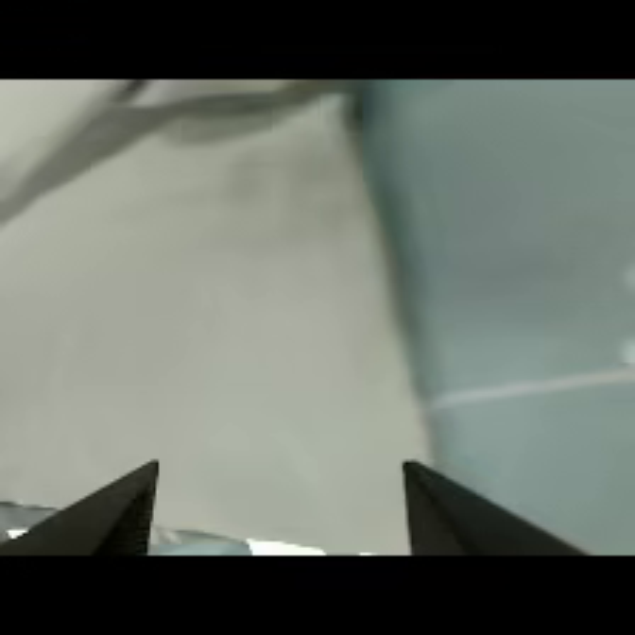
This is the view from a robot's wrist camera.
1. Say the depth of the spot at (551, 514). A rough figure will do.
Approx. 22 cm
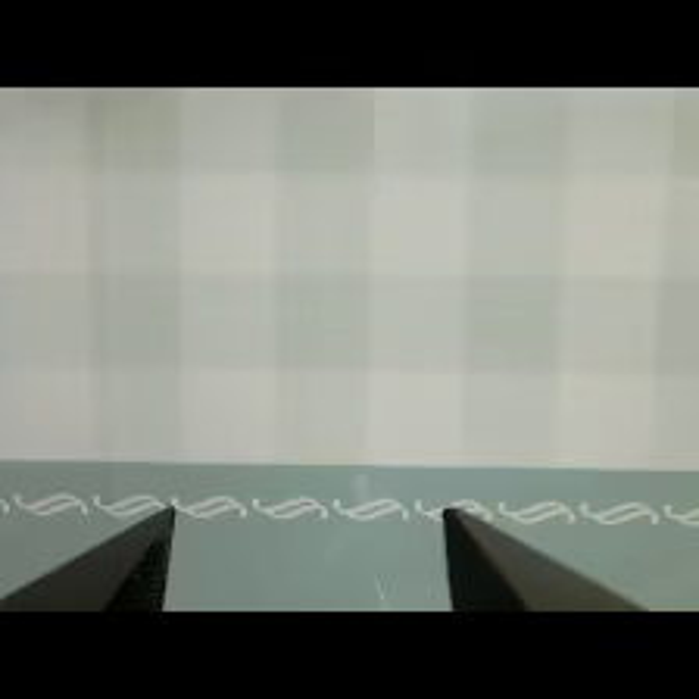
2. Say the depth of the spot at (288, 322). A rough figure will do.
Approx. 32 cm
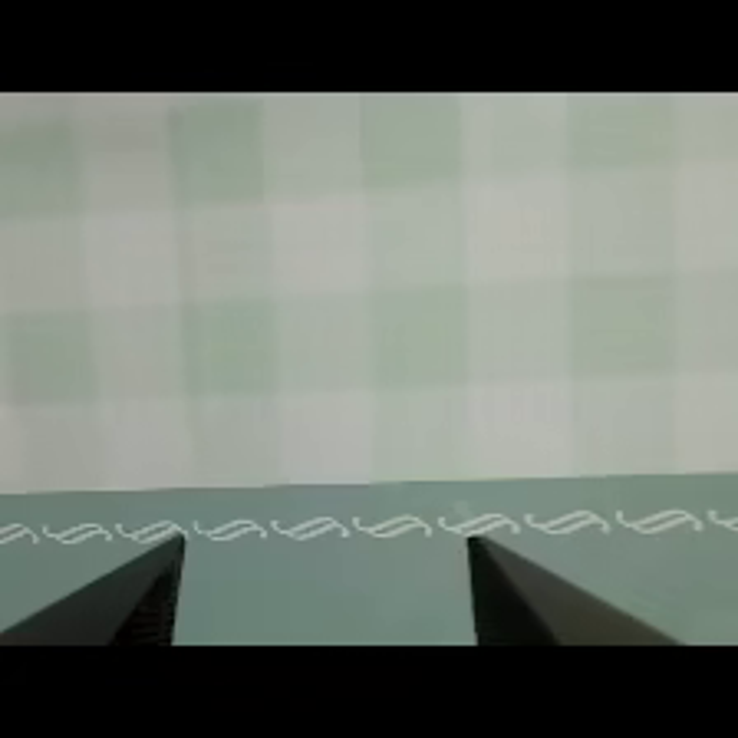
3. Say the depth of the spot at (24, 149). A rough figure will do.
Approx. 33 cm
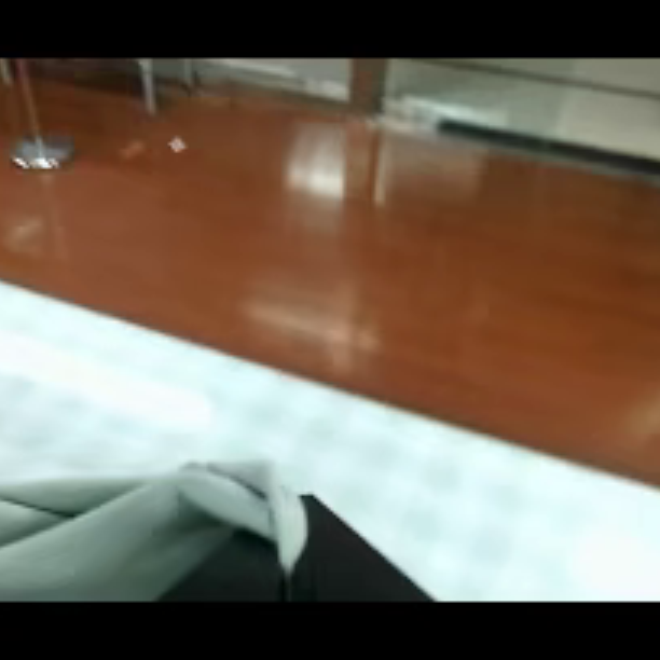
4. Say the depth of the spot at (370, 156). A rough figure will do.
Approx. 137 cm
